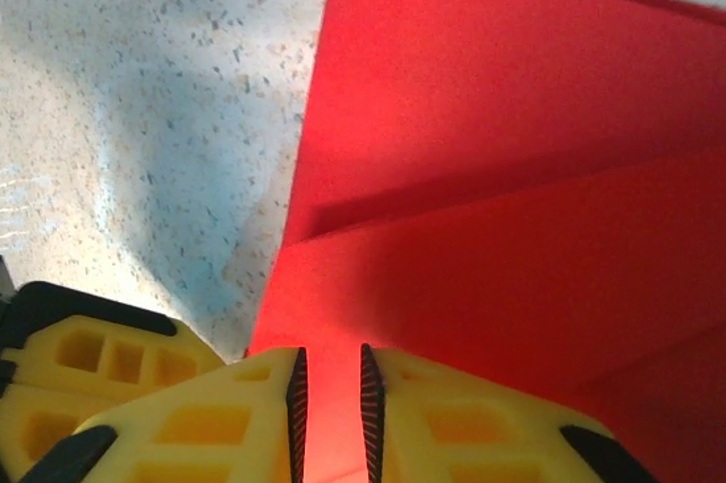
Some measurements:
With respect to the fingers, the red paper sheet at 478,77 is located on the right.
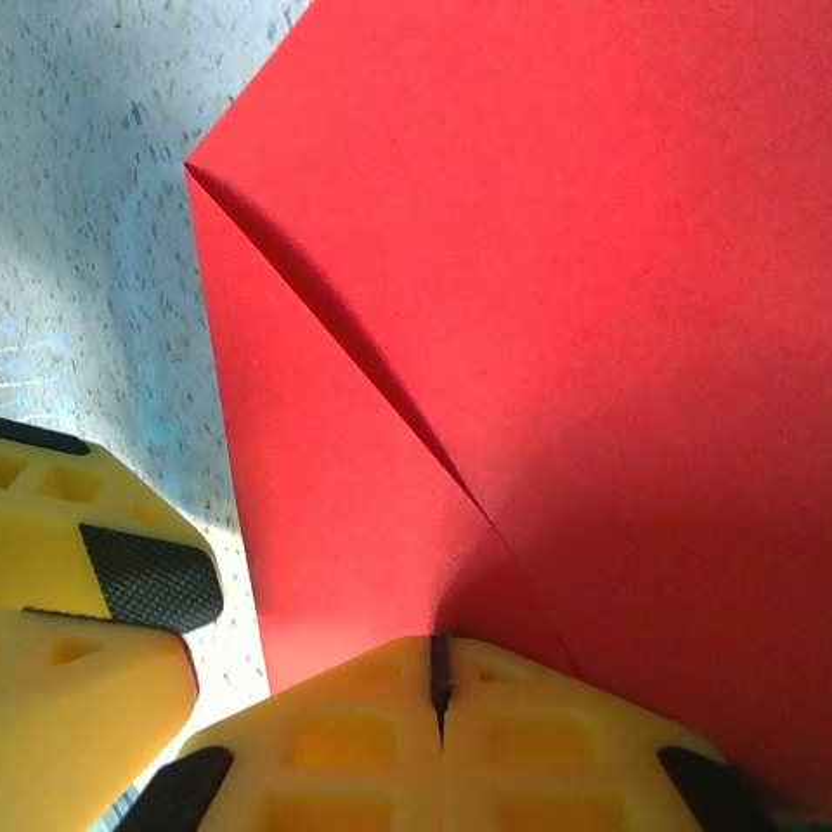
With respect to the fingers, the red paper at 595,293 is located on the right.
